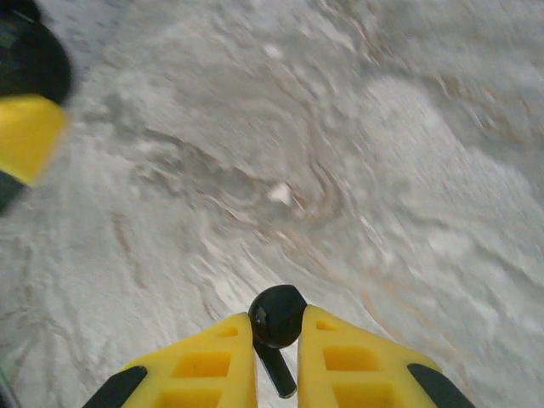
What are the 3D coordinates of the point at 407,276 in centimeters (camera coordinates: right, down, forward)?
(8.4, 4.5, 20.7)

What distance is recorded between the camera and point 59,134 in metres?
0.16

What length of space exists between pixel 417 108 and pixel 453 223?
0.10m

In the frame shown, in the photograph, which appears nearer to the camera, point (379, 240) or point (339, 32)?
point (379, 240)

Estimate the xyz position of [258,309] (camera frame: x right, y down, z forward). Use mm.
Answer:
(-4, 27, 85)

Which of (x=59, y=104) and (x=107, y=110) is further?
(x=107, y=110)

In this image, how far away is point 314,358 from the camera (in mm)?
66

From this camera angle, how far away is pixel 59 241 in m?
0.43

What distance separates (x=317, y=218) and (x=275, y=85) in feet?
0.53

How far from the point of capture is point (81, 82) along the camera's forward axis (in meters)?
0.66

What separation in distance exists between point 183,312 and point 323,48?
28.1 cm

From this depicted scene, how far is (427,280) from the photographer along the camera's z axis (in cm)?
20.1

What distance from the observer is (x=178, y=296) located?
0.29 metres

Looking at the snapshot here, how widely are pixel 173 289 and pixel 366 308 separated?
0.575 ft

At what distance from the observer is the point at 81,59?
65.0cm

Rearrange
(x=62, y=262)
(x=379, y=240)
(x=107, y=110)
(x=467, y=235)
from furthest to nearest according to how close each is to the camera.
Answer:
(x=107, y=110) > (x=62, y=262) > (x=379, y=240) > (x=467, y=235)

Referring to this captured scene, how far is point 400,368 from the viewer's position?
0.06m

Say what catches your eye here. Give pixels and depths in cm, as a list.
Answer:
- held earbud [276,313]: 8.4 cm
